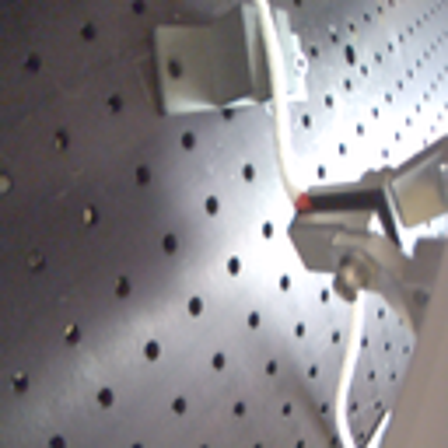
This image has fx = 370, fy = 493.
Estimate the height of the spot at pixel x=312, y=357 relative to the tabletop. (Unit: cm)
0

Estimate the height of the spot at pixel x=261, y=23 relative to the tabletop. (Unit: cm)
3

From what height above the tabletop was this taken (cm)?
14

